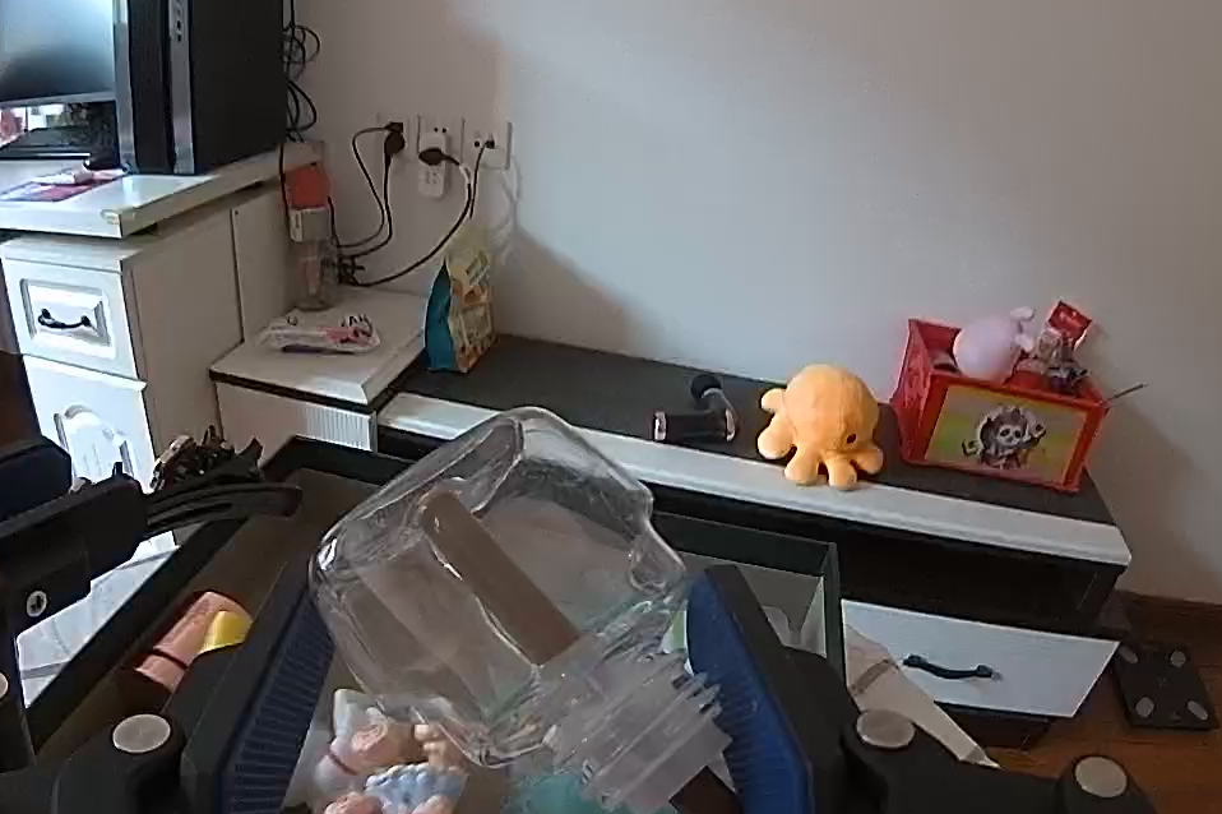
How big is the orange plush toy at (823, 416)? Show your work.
Actual size ~ 16.4 cm
Endpoints: (818, 479), (829, 364)
Apparent size = sqrt((829 - 818)**2 + (479 - 364)**2) = 116 px
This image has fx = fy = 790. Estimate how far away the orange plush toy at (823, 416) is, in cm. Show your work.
Depth = focal length * actual size / apparent size = 790 * 16.4 / 116 = 111.7 cm
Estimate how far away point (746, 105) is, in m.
1.175
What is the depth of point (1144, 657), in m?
1.149
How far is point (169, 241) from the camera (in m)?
1.071
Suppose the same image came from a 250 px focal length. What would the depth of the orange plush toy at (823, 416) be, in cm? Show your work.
Depth = focal length * actual size / apparent size = 250 * 16.4 / 116 = 35.3 cm
